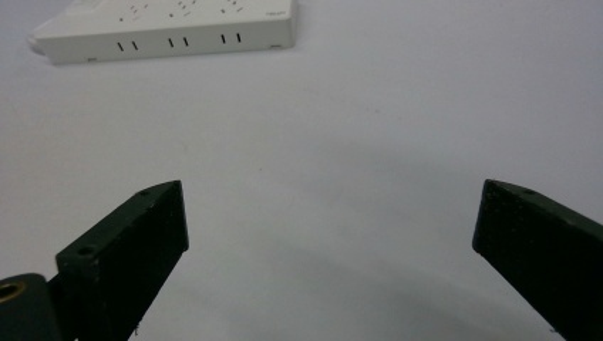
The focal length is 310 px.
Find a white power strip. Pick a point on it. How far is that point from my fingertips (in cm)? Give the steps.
Where the fingertips would meet: pixel (325, 188), depth ≈ 11.2 cm
White power strip: pixel (105, 30), depth ≈ 24.7 cm
Ahead = object depth - fingertip depth = 24.7 - 11.2 = 13.5 cm
Right of the fingertips ≈ -16.6 cm
Down from the fingertips ≈ -11.9 cm
Total distance = sqrt(ahead^2 + right^2 + down^2) = sqrt(13.5^2 + (-16.6)^2 + (-11.9)^2) = 24.5 cm
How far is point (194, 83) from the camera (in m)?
0.229
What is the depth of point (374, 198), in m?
0.151
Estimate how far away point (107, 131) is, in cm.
20.3
